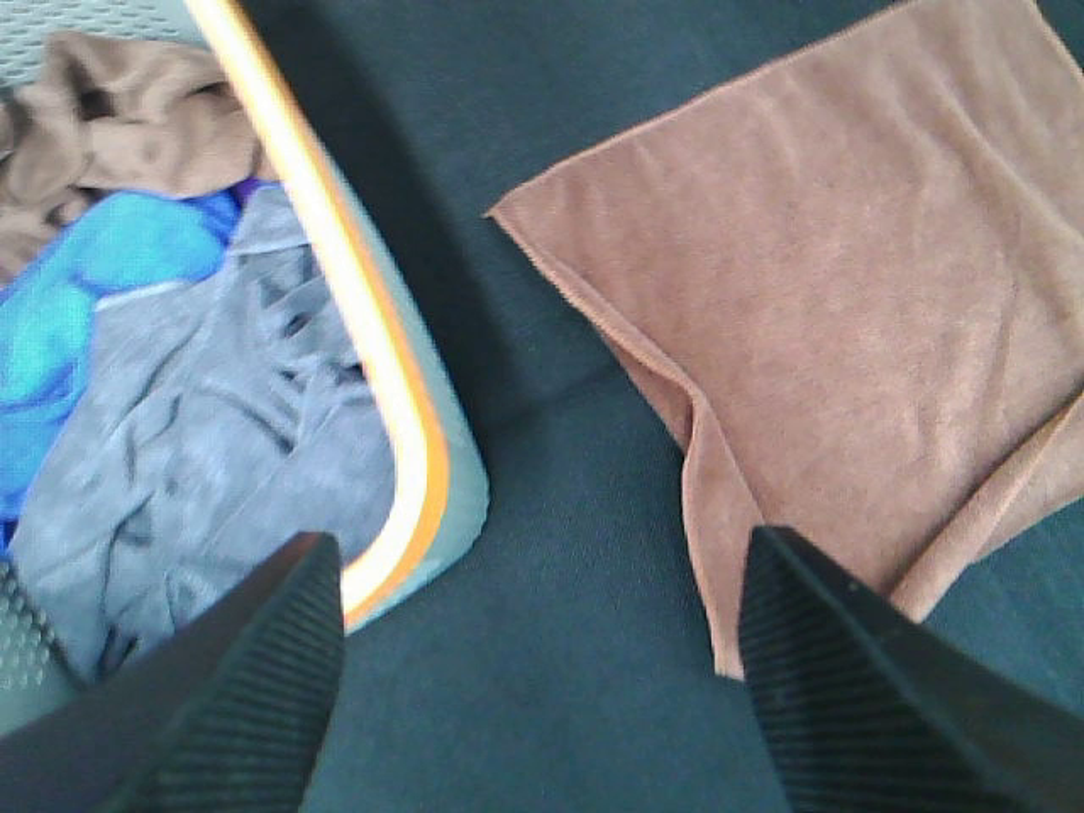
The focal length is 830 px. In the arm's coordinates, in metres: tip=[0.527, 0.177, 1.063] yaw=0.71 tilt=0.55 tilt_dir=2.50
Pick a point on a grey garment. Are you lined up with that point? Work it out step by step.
Grey garment: at (221, 422)
Spot straight below the gripper: (606, 536)
Error right in the image ≈ -0.179 m
Error up in the image ≈ 0.052 m
Image right, in the arm's axes = (cos(yaw), sin(yaw)) = (cos(0.71), sin(0.71)) = (0.758, 0.652)
Image up, in the arm's axes = (-sin(yaw), cos(yaw)) = (-0.652, 0.758)
Move = error right × image right + error up × image up = -0.179 × (0.758, 0.652) + 0.052 × (-0.652, 0.758) = (-0.170, -0.077) m
Target = tip + move = (0.527, 0.177) + (-0.170, -0.077) = (0.357, 0.100) m
Length of the move = √((-0.170)² + (-0.077)²) = 0.187 m
Lined up (within 0.02 m)? 0.187 ≥ 0.02, so no
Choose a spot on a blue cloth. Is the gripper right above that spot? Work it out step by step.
Blue cloth: at (95, 288)
Spot straight below the gripper: (606, 536)
Error right in the image ≈ -0.260 m
Error up in the image ≈ 0.123 m
Image right, in the arm's axes = (cos(yaw), sin(yaw)) = (cos(0.71), sin(0.71)) = (0.758, 0.652)
Image up, in the arm's axes = (-sin(yaw), cos(yaw)) = (-0.652, 0.758)
Move = error right × image right + error up × image up = -0.260 × (0.758, 0.652) + 0.123 × (-0.652, 0.758) = (-0.277, -0.076) m
Target = tip + move = (0.527, 0.177) + (-0.277, -0.076) = (0.250, 0.101) m
Length of the move = √((-0.277)² + (-0.076)²) = 0.287 m
Lined up (within 0.02 m)? 0.287 ≥ 0.02, so no
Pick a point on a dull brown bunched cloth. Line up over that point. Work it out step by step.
Dull brown bunched cloth: at (127, 109)
Spot straight below the gripper: (606, 536)
Error right in the image ≈ -0.255 m
Error up in the image ≈ 0.225 m
Image right, in the arm's axes = (cos(yaw), sin(yaw)) = (cos(0.71), sin(0.71)) = (0.758, 0.652)
Image up, in the arm's axes = (-sin(yaw), cos(yaw)) = (-0.652, 0.758)
Move = error right × image right + error up × image up = -0.255 × (0.758, 0.652) + 0.225 × (-0.652, 0.758) = (-0.340, 0.004) m
Target = tip + move = (0.527, 0.177) + (-0.340, 0.004) = (0.187, 0.181) m
Length of the move = √((-0.340)² + 0.004²) = 0.340 m
Lined up before moving (within 0.02 m)? 0.340 ≥ 0.02, so no
